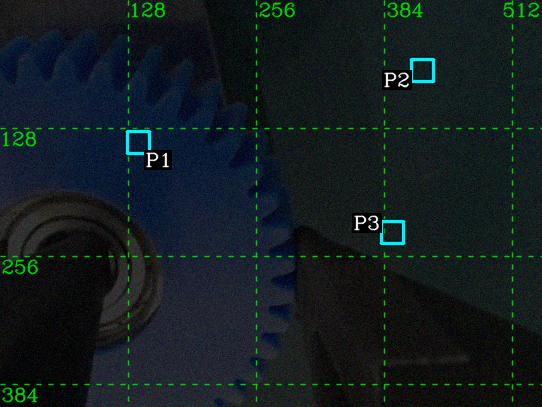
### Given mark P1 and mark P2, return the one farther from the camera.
It's mark P2.

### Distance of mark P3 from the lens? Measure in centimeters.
I'd say 26.6 centimetres.

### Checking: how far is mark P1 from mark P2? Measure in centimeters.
12.4 centimetres or so.

